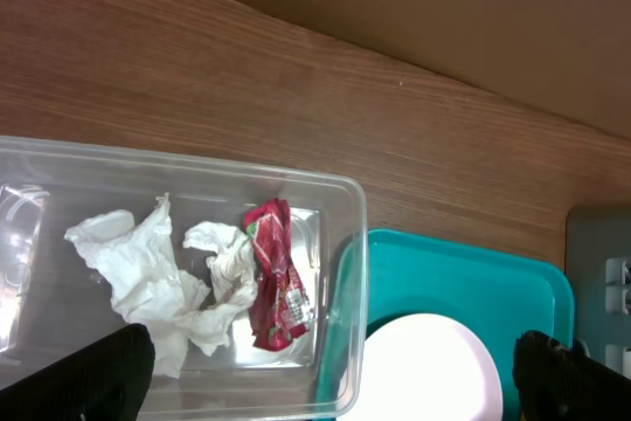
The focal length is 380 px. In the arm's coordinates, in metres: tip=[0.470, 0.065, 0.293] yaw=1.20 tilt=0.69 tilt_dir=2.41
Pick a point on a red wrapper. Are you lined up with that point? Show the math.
Red wrapper: pixel (281, 309)
Spot straight below the gripper: (253, 297)
Offset right in the image: about 0.026 m
Offset up in the image: about -0.010 m
Image right, in the arm's axes = (cos(yaw), sin(yaw)) = (cos(1.20), sin(1.20)) = (0.362, 0.932)
Image up, in the arm's axes = (-sin(yaw), cos(yaw)) = (-0.932, 0.362)
Move = offset right * image right + offset up * image up = 0.026 * (0.362, 0.932) + (-0.010) * (-0.932, 0.362) = (0.019, 0.021) m
Target = tip + move = (0.470, 0.065) + (0.019, 0.021) = (0.489, 0.086) m
Length of the move = sqrt(0.019^2 + 0.021^2) = 0.028 m
Lined up (within 0.02 m)? 0.028 >= 0.02, so no
